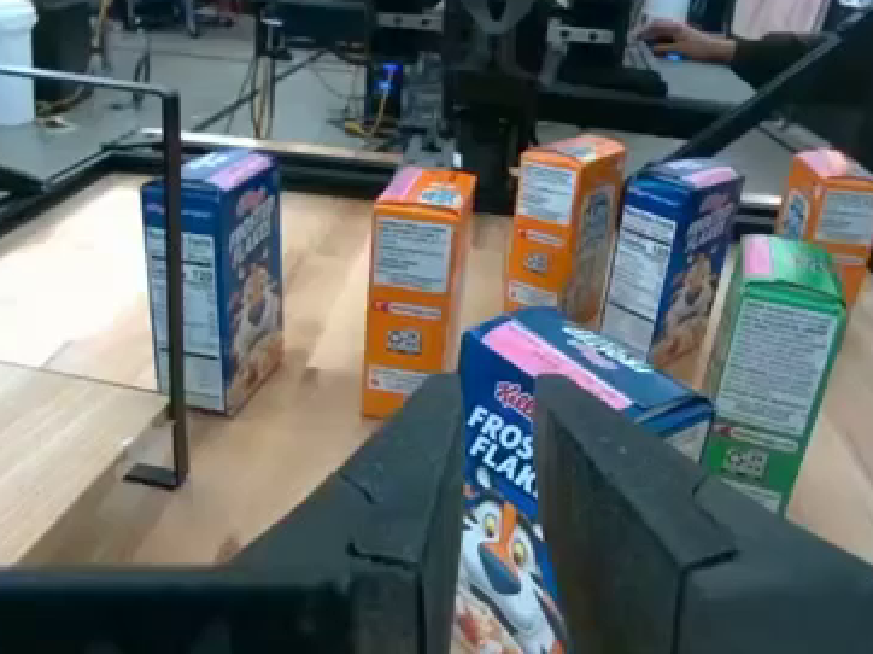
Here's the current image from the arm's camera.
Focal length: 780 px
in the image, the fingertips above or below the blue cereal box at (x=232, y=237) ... Below.
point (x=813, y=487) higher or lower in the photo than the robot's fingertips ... Lower.
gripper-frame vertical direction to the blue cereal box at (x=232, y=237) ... Down.
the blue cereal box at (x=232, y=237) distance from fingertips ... 293 mm.
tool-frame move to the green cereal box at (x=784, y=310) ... Right by 133 mm, down by 67 mm and forward by 194 mm.
